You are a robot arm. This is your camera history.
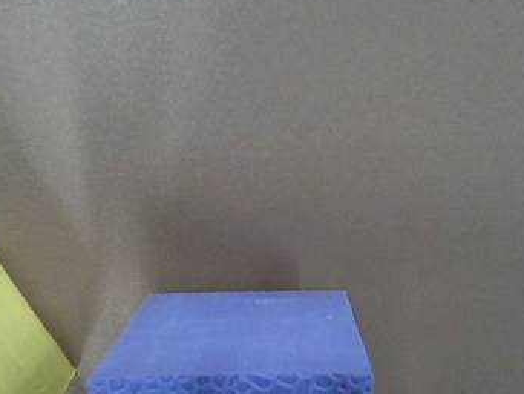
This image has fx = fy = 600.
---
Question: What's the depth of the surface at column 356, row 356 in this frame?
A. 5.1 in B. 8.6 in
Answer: A

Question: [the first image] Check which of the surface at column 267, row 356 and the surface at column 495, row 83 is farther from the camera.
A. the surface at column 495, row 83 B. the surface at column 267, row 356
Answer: A

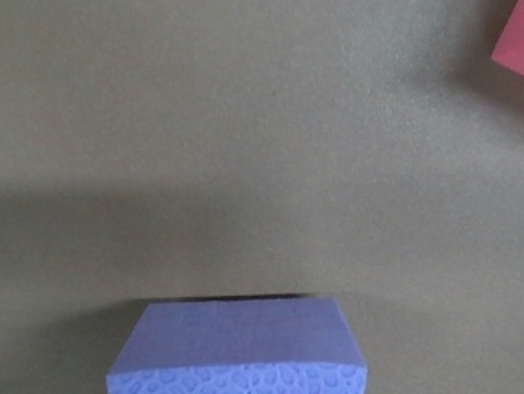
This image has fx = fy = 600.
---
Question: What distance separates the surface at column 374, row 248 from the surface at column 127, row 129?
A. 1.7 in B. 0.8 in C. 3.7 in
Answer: C

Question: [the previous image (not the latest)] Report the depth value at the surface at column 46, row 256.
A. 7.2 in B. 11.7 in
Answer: A

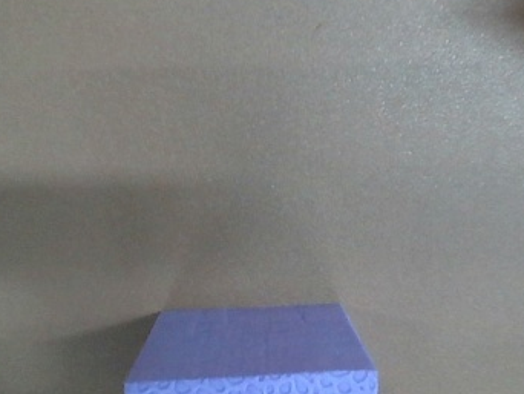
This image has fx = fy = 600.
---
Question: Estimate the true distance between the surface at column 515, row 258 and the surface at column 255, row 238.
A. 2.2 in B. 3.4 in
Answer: B

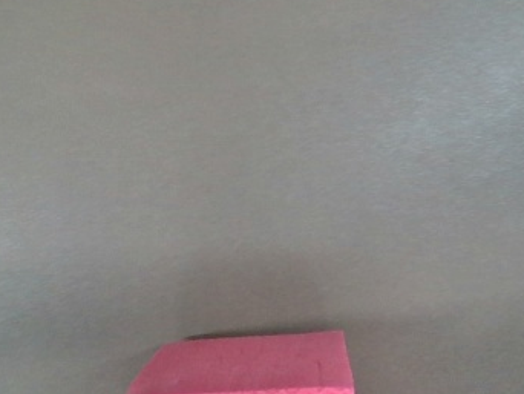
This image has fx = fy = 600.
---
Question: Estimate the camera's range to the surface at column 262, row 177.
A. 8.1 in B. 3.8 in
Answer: A

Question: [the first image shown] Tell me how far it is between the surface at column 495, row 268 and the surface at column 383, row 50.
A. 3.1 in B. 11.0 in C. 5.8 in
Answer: A

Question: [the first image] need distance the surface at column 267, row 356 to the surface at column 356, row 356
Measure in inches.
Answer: 0.8 in.

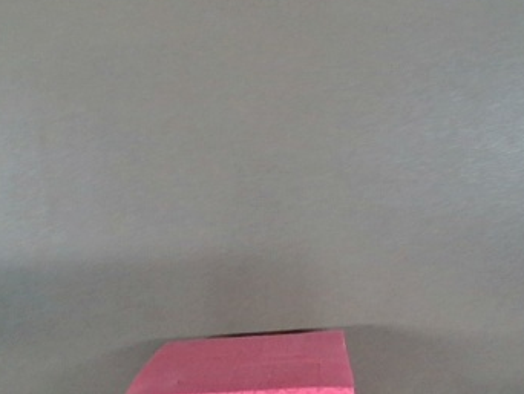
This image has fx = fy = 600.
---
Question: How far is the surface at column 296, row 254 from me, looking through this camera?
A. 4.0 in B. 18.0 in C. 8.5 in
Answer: C

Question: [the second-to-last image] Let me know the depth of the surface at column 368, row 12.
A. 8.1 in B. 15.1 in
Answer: A

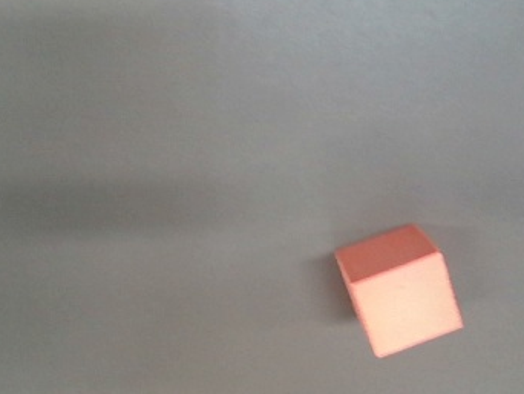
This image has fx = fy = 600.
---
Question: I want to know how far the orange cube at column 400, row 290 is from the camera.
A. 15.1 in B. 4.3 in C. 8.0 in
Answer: A

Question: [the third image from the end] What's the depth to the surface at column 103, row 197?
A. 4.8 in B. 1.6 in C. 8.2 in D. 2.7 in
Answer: C

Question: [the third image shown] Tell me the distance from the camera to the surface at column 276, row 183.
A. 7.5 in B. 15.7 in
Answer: A

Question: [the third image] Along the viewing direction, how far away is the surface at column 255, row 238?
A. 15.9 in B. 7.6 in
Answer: B

